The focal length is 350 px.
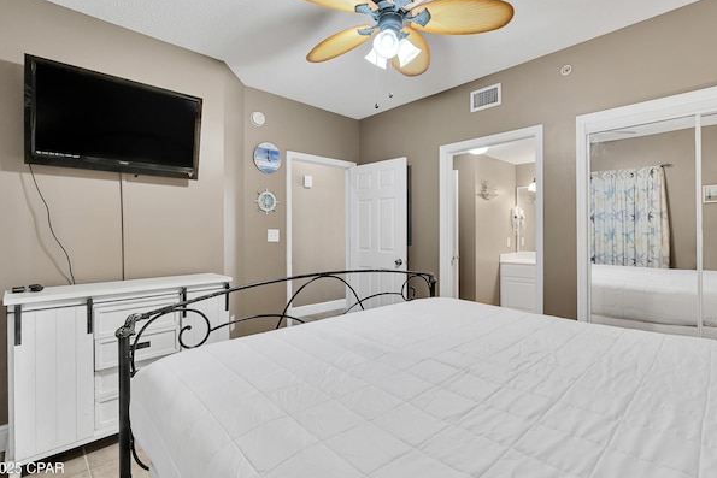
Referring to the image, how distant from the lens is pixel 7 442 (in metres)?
2.03

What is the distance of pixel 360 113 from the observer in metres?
4.11

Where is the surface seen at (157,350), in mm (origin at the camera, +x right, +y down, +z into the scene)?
(-1263, 702, 2203)

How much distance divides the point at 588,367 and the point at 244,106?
131 inches

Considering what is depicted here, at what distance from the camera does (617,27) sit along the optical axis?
91.0 inches

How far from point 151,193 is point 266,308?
60.4 inches

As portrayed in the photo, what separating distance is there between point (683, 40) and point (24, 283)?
4313mm

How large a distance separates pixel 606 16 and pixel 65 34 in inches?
137

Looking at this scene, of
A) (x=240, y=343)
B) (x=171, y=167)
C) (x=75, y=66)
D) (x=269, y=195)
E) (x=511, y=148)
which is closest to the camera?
(x=240, y=343)

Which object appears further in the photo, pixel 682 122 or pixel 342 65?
pixel 342 65

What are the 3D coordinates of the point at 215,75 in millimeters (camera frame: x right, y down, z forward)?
(-1192, -1364, 2875)

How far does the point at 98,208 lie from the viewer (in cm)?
236

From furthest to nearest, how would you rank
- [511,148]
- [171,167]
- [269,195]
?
[511,148], [269,195], [171,167]

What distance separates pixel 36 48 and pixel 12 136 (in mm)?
572

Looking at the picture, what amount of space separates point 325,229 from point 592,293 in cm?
369

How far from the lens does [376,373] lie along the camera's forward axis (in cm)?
115

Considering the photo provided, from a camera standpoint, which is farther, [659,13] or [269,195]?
[269,195]

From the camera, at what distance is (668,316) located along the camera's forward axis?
2.25 m

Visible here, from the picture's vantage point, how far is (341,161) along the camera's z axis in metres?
4.15

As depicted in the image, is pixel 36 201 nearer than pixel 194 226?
Yes

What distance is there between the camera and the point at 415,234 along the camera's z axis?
373 cm

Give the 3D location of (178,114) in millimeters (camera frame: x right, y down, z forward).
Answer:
(-1326, -919, 2563)

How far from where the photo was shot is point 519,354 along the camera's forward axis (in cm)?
129
